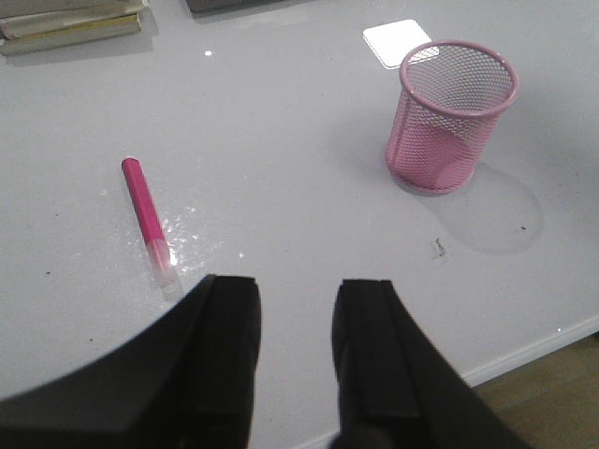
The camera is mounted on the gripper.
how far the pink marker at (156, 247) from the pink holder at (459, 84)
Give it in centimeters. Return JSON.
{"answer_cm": 28.3}

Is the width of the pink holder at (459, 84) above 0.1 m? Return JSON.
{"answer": false}

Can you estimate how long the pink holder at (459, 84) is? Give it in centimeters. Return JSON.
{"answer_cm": 12.4}

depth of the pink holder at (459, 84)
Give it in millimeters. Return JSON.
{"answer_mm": 390}

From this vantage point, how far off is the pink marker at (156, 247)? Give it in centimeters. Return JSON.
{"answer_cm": 36.2}

